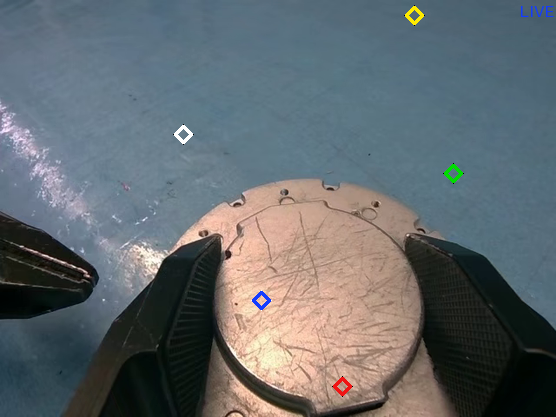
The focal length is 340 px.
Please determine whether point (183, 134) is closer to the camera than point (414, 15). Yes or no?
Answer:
yes
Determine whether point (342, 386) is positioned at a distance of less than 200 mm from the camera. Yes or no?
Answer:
yes
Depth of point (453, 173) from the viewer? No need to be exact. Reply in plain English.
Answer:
About 185 mm.
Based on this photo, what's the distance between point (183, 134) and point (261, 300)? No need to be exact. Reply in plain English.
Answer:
approx 160 mm
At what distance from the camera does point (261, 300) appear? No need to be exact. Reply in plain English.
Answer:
The camera is 89 mm from point (261, 300).
